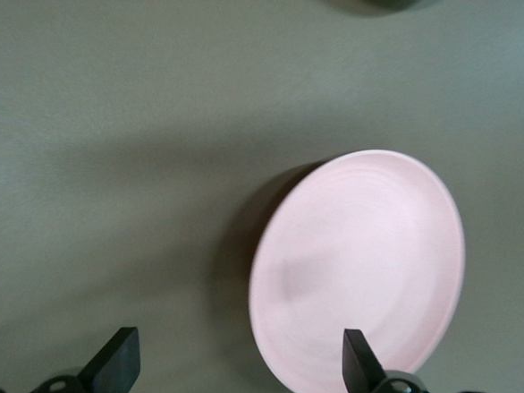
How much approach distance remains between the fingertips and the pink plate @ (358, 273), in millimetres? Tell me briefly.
130 millimetres forward.
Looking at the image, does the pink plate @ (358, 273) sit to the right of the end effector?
Yes.
